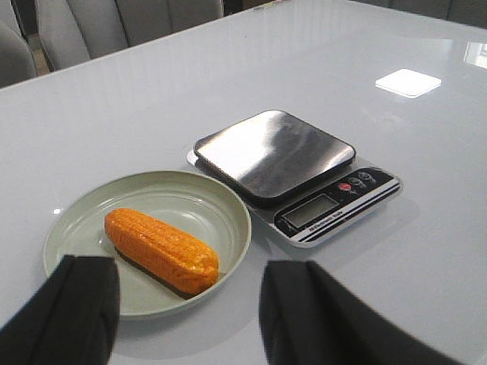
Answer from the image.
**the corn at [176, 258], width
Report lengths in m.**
0.046

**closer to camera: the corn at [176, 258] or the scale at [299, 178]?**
corn

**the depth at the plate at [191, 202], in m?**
0.495

